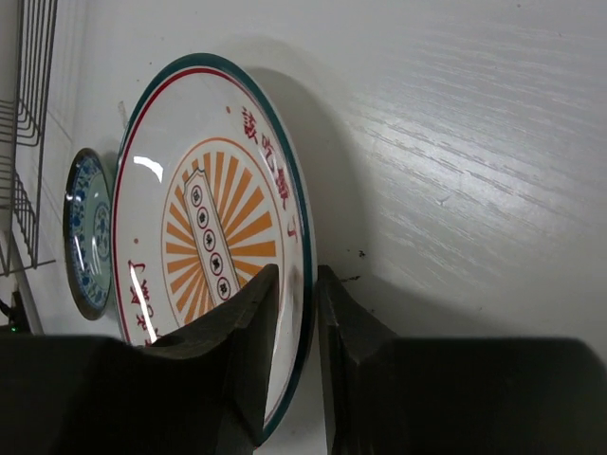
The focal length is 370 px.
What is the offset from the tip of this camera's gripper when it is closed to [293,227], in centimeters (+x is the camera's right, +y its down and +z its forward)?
(-0.1, -1.8, -0.6)

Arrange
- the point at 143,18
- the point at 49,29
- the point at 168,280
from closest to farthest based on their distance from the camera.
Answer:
1. the point at 168,280
2. the point at 143,18
3. the point at 49,29

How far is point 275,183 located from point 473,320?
0.090m

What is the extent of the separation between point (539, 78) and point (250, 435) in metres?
0.128

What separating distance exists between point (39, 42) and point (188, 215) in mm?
461

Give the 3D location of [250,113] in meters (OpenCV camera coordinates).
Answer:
(-0.026, -0.048, 0.159)

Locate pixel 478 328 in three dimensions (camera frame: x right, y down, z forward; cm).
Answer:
(4.9, 3.1, 10.9)

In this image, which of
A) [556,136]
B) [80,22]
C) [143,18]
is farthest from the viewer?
[80,22]

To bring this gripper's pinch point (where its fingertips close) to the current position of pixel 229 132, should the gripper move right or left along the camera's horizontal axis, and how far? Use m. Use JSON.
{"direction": "left", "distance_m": 0.034}

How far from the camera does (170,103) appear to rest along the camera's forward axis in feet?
0.665

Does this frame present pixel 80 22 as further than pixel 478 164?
Yes

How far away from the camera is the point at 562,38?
0.093m

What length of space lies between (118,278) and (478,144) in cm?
24.2

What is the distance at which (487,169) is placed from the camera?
0.106 meters

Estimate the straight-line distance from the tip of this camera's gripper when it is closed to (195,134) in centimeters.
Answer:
10.3

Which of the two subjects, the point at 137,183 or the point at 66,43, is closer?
the point at 137,183

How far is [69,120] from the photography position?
41.7 centimetres

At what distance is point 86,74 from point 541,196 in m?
0.421

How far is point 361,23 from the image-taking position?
135mm

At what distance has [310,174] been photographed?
0.155m

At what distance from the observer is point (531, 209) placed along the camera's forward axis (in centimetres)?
9.9

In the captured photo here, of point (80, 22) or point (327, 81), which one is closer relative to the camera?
point (327, 81)

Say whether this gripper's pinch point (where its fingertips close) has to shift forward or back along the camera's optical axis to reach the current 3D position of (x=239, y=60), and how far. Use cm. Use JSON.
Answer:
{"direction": "forward", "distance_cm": 3.9}

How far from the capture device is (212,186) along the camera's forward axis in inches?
7.64

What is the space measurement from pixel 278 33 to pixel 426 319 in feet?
0.447

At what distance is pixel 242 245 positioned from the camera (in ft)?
0.585

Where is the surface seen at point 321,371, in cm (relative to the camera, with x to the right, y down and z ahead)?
(0.4, 6.0, 15.1)
